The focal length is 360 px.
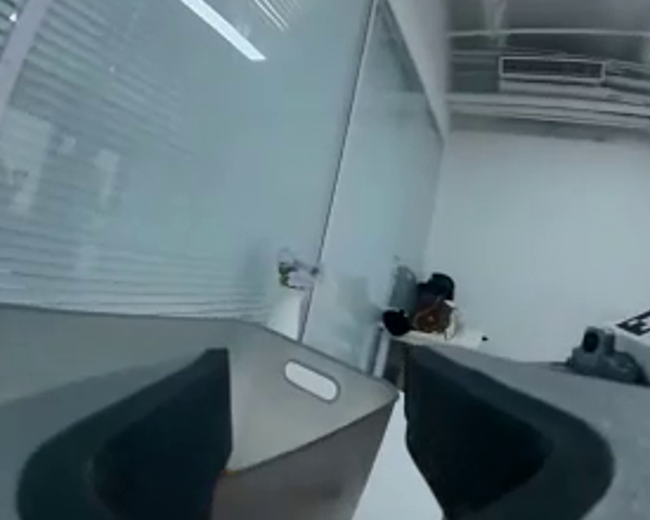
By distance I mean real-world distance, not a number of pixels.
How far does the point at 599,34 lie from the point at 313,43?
312.4 cm

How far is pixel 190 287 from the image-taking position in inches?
31.48

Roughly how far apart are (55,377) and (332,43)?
3.953ft

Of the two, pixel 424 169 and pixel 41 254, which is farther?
pixel 424 169

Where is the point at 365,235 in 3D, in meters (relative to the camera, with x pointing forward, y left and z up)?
(1.710, -0.193, 0.116)

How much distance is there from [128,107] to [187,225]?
0.285 metres

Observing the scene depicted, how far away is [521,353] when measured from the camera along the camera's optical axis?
3.105 m

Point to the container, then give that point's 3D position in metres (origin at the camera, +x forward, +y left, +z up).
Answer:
(98, 341), at (0.334, 0.228, -0.091)

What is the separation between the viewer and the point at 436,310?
7.193 feet

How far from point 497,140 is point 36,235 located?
3.717 metres

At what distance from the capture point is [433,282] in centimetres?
319.5

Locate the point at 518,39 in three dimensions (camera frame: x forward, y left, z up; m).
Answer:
(2.682, -1.862, 1.993)

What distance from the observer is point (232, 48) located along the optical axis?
714mm

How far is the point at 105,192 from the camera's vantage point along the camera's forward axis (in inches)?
21.88

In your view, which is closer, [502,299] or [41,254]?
[41,254]

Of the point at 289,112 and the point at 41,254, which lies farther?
the point at 289,112

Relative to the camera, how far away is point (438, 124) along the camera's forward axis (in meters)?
2.850

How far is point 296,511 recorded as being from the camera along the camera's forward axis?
0.800ft
